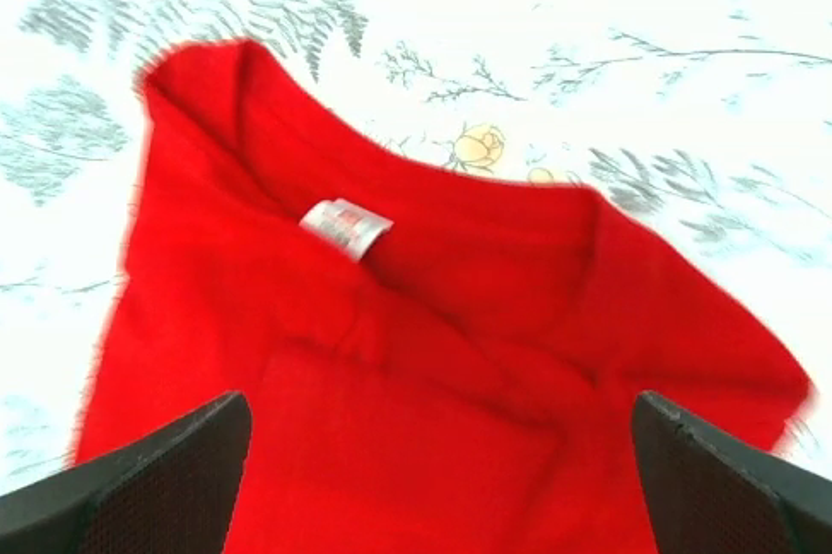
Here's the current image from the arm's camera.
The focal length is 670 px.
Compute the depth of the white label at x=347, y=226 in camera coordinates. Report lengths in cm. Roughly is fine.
27 centimeters
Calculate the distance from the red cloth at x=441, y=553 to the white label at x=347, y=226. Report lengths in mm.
134 millimeters
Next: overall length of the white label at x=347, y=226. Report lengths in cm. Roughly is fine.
3 centimeters
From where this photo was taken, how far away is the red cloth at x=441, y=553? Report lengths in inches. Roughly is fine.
10 inches
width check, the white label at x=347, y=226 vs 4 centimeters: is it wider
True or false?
false
